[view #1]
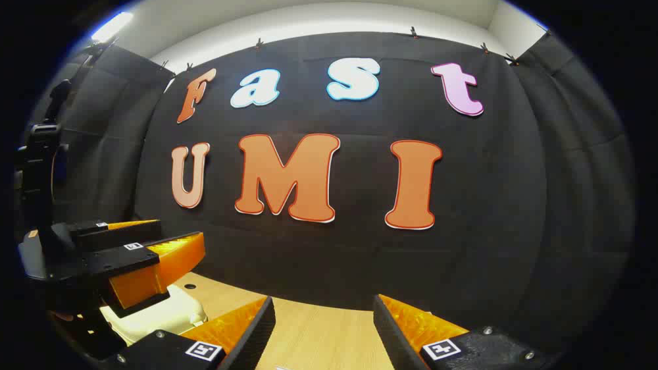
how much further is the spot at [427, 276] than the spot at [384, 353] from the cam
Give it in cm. 19.7
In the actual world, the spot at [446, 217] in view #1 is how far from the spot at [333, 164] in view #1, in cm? 38.3
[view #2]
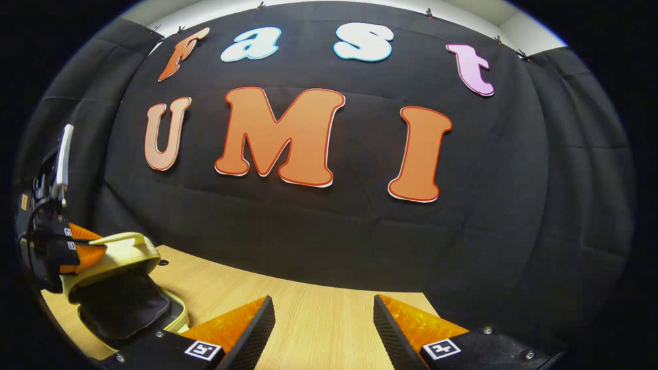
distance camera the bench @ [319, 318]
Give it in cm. 45.4
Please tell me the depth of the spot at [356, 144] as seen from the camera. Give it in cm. 53.4
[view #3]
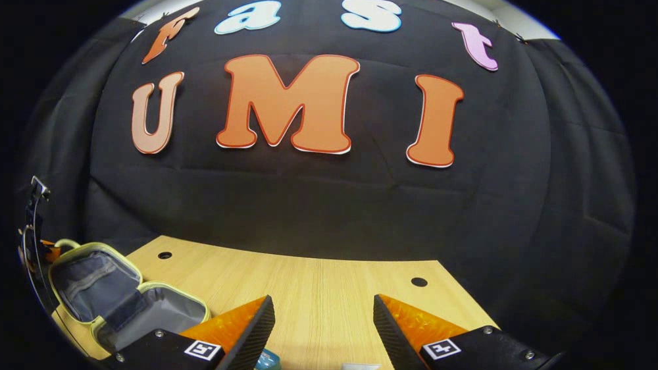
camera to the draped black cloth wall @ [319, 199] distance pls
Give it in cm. 56.5
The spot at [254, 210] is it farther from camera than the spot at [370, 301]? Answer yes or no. yes
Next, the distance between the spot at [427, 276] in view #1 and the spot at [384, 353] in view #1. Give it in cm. 30.8
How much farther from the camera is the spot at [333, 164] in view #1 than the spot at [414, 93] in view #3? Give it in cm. 14.7
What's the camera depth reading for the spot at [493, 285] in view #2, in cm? 54.2
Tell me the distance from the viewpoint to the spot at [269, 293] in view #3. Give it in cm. 44.8
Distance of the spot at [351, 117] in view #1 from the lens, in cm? 61.7
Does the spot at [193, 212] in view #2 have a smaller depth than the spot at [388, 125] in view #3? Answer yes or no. no
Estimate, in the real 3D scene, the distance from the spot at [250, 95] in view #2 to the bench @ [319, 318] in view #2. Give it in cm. 72.3
